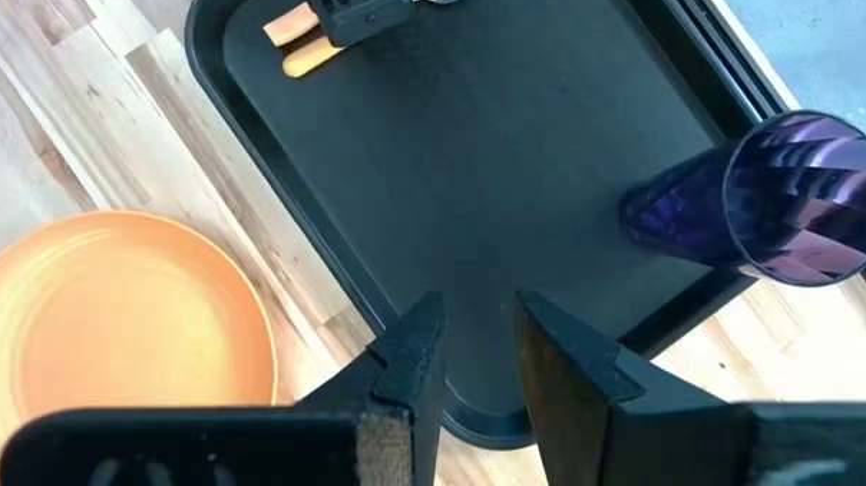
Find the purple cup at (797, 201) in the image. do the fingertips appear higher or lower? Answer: Lower.
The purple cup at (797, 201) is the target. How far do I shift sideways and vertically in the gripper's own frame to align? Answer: 19.4cm to the right; 2.2cm down.
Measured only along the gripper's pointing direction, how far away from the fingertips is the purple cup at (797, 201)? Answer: 15.7cm.
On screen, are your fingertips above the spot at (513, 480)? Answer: Yes.
